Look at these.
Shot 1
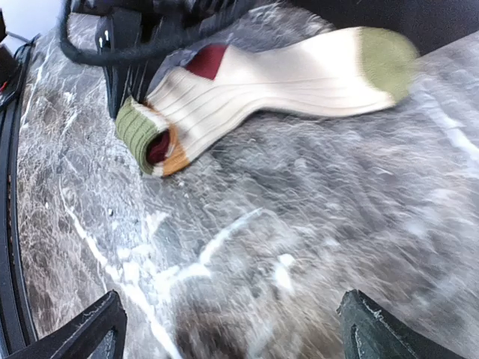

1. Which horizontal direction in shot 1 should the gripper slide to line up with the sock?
Right
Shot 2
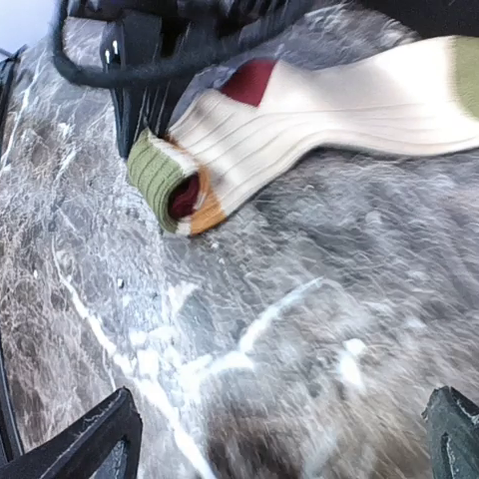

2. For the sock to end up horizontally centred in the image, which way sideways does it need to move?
Left
